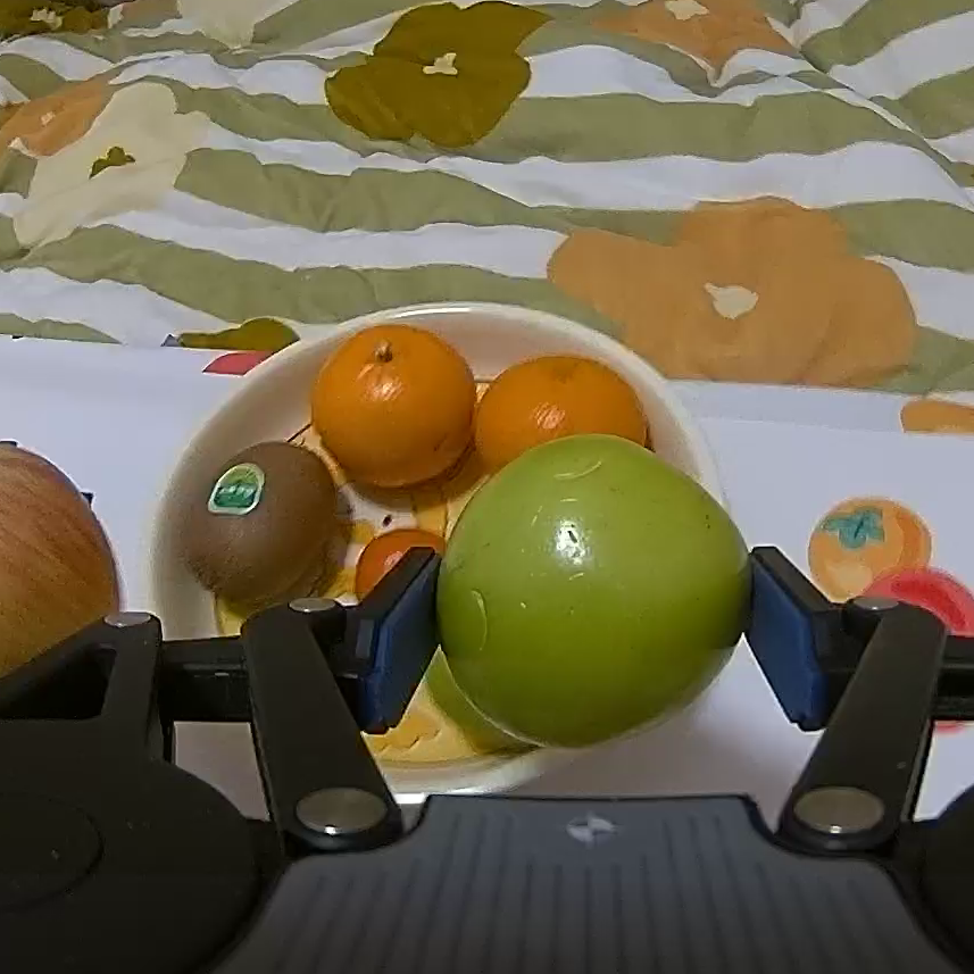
**Question:** In camera depth, does carrying the green apple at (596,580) to the small orange fruit at (393,396) take it farther from the lens or closer to the lens?
**Answer:** farther

**Question:** What horizontal direction, left or right, takes the green apple to the kiwi in this picture?
**Answer:** left

**Question:** Someone wants to drag the green apple to the small orange fruit at (393,396). Do they drag it right or left in the picture?
**Answer:** left

**Question:** compared to the kiwi, is the green apple closer to or farther from the camera?
**Answer:** closer

**Question:** quick one: in the image, would the green apple go down or up to get to the small orange fruit at (393,396)?
**Answer:** up

